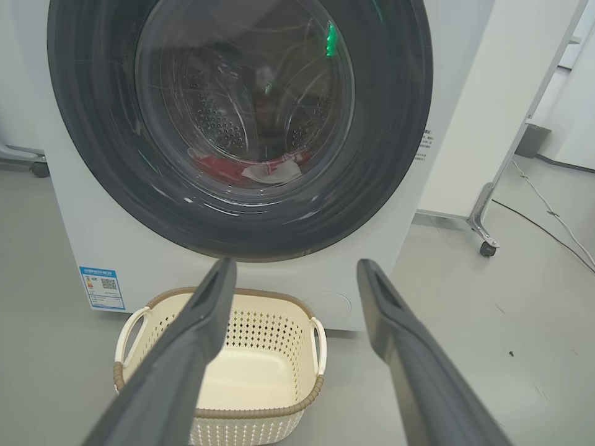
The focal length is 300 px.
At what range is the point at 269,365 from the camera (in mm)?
585

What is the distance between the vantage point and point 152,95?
427mm

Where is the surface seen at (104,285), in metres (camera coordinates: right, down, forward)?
(-0.371, 0.121, 0.577)

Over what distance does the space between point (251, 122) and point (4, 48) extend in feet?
3.188

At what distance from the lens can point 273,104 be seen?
0.468 metres

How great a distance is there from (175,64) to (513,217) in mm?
1708

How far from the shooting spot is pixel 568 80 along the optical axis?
2.598m

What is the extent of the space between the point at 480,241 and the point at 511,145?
0.388 m

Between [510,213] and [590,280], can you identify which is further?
[510,213]

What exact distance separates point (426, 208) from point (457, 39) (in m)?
0.892

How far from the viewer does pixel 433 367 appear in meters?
0.062

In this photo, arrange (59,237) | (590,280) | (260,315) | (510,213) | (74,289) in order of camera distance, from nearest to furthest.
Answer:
(260,315) → (74,289) → (59,237) → (590,280) → (510,213)

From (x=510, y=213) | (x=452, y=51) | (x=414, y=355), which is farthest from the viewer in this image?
(x=510, y=213)

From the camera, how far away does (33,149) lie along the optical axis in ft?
3.482

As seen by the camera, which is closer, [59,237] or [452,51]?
[452,51]

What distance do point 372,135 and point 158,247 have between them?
39.7 centimetres

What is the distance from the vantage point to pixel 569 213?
67.71 inches

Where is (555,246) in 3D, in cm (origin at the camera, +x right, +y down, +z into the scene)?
(116.1, 10.3, 130.5)

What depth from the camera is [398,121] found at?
1.304 feet

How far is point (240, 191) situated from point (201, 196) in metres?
0.062

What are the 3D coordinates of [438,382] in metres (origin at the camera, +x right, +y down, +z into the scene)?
(0.029, 0.033, 0.059)

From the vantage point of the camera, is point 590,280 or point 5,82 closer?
point 5,82

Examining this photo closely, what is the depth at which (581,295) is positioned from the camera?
988mm
